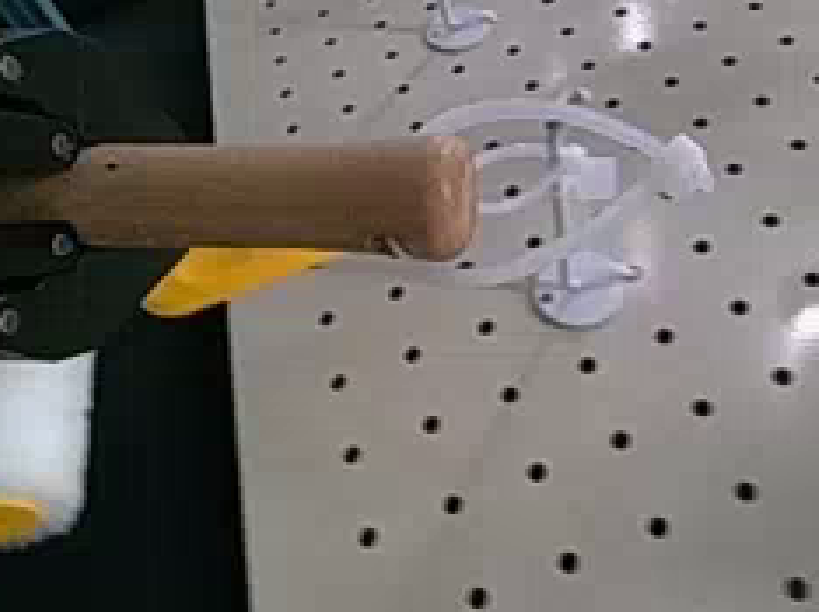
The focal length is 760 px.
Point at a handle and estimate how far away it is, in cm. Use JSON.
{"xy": [365, 197], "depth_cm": 10.4}
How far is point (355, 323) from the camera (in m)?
0.294
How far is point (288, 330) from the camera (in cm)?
29.7
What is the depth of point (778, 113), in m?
0.323
